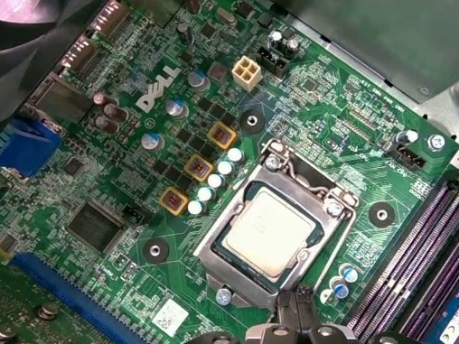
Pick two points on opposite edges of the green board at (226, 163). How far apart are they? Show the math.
Actual size ≈ 15.9 cm
Opposite edges: (119, 318), (311, 41)
Size in the image = sqrt((311 - 119)^2 + (318 - 41)^2) = 337 px
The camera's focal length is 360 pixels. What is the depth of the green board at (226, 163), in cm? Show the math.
Depth = focal length * actual size / size in the image = 360 * 15.9 / 337 = 17.0 cm
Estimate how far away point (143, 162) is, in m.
0.168
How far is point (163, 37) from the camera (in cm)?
17.5
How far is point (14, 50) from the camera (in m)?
0.115
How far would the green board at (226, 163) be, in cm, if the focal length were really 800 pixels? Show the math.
Depth = focal length * actual size / size in the image = 800 * 15.9 / 337 = 37.7 cm
